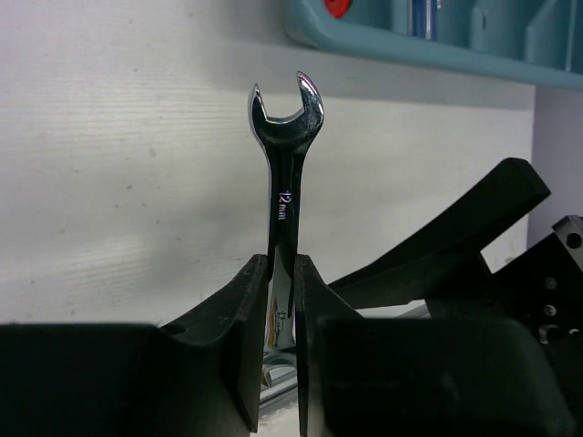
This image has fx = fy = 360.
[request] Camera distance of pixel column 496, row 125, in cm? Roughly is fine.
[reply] ~51 cm.
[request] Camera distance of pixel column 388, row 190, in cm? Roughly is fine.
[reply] ~40 cm.
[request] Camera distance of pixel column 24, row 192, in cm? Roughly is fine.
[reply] ~21 cm.
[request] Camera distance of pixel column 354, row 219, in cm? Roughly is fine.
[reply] ~37 cm.
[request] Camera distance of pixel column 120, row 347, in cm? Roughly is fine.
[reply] ~3 cm.
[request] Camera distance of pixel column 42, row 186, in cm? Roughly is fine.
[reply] ~22 cm.
